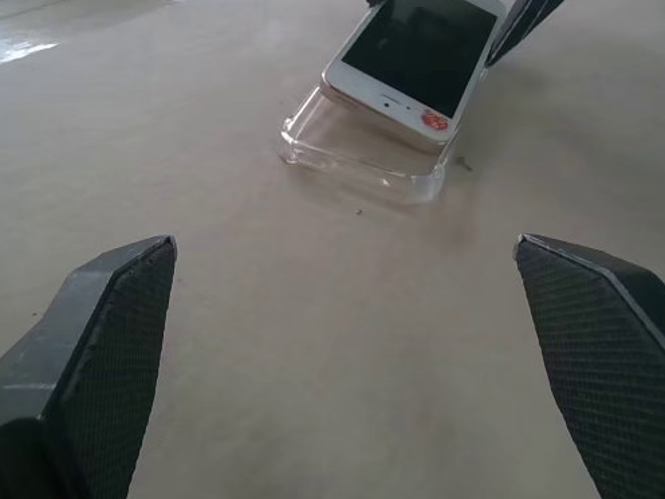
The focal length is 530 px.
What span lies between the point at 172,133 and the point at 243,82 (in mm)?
46

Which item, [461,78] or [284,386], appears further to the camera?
[461,78]

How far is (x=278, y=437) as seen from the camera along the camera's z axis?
12.8cm

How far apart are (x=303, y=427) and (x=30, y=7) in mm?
213

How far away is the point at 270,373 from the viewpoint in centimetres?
13.8

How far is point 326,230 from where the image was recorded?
17.9cm

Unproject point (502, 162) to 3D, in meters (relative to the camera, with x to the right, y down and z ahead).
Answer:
(0.069, -0.035, 0.218)

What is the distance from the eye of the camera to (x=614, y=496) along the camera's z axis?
75 mm

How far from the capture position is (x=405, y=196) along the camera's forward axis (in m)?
0.197

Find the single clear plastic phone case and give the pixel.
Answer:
(368,160)

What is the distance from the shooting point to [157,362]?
0.091 metres

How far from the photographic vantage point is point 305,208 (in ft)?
0.601

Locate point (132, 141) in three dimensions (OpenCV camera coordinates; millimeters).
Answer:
(-72, -39, 184)

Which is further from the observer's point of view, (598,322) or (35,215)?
(35,215)

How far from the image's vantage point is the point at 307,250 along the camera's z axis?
0.171 metres

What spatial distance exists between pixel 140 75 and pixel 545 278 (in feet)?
0.585

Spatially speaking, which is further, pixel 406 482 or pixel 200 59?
pixel 200 59

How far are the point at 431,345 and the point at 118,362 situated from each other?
4.03 inches
